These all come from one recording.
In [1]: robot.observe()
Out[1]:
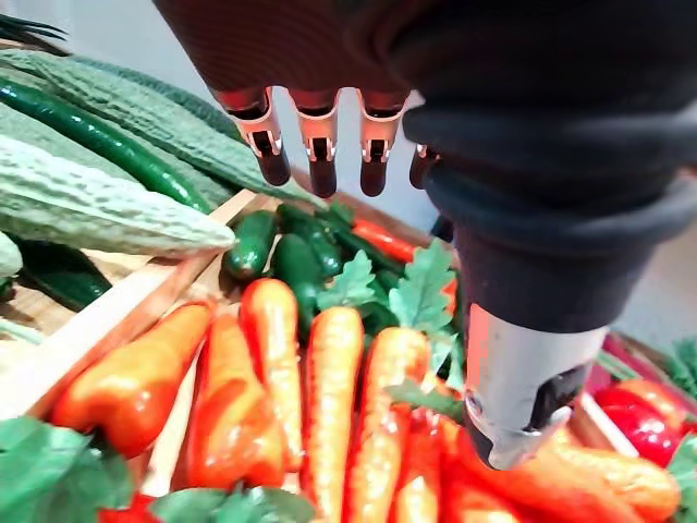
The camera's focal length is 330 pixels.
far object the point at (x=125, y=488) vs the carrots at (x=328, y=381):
The carrots at (x=328, y=381)
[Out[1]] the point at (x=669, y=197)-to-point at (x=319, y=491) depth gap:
126 mm
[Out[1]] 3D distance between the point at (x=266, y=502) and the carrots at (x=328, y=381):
102 mm
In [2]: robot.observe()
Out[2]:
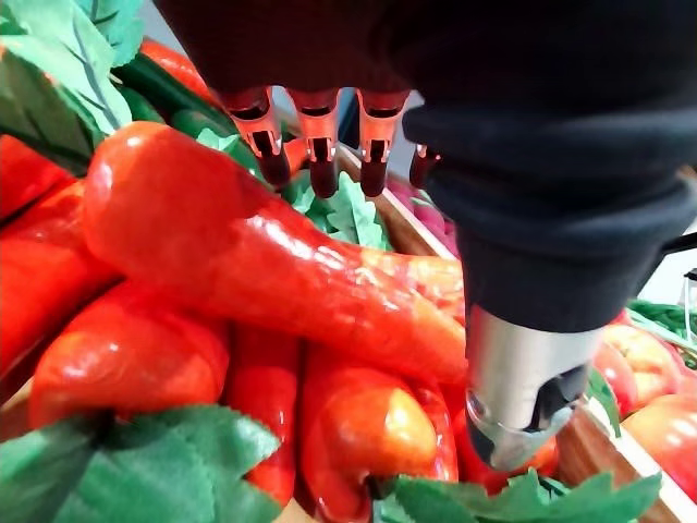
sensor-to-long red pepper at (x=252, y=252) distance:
108 mm
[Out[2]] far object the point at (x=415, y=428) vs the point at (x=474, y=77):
The point at (x=415, y=428)
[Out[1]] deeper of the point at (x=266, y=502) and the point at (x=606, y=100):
The point at (x=266, y=502)
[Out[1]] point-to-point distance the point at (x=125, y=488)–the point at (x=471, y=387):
132 mm
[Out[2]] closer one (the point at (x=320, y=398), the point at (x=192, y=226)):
The point at (x=192, y=226)
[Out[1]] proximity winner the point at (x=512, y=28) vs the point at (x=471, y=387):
The point at (x=512, y=28)
